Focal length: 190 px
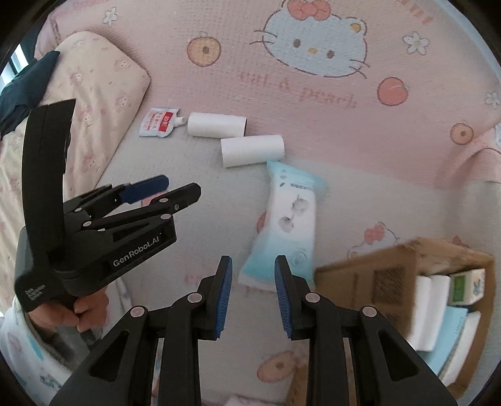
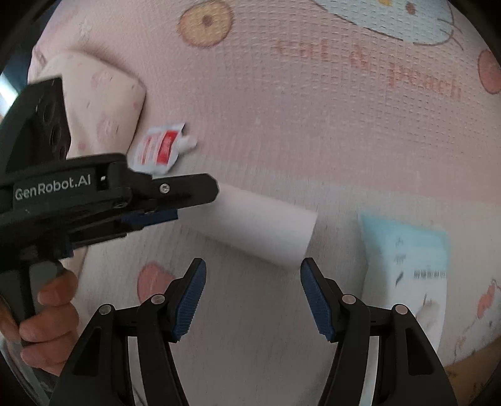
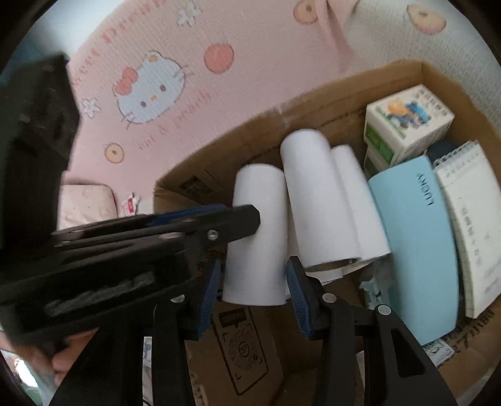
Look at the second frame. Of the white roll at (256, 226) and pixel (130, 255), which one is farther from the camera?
pixel (130, 255)
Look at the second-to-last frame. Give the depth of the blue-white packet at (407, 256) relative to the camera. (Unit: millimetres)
96mm
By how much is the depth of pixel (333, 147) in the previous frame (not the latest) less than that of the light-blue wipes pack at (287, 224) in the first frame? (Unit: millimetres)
77mm
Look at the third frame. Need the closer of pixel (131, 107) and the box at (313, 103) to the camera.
the box at (313, 103)
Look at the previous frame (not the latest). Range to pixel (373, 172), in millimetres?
145mm
